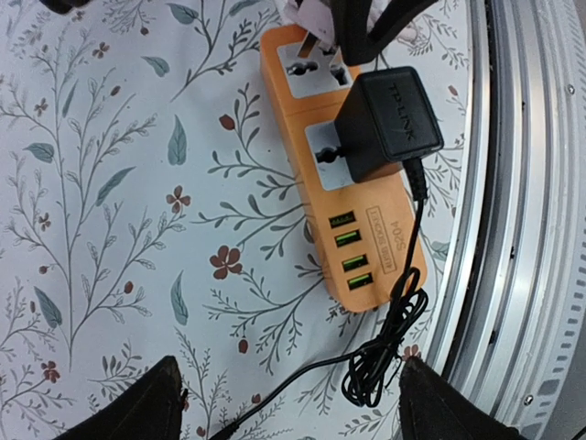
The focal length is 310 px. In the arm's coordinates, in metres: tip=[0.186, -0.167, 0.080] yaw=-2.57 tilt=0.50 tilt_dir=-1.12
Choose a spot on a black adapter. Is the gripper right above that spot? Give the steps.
Black adapter: pixel (385, 124)
Spot straight below the gripper: (282, 315)
Gap right in the picture ≈ 0.032 m
Gap up in the picture ≈ 0.085 m
Picture right, in the arm's axes = (cos(yaw), sin(yaw)) = (cos(-2.57), sin(-2.57)) = (-0.841, -0.541)
Picture up, in the arm's axes = (-sin(yaw), cos(yaw)) = (0.541, -0.841)
Move = gap right × picture right + gap up × picture up = 0.032 × (-0.841, -0.541) + 0.085 × (0.541, -0.841) = (0.019, -0.089) m
Goal = tip + move = (0.186, -0.167) + (0.019, -0.089) = (0.205, -0.256) m
Length of the move = √(0.019² + (-0.089)²) = 0.091 m
Lined up (within 0.02 m)? 0.091 ≥ 0.02, so no
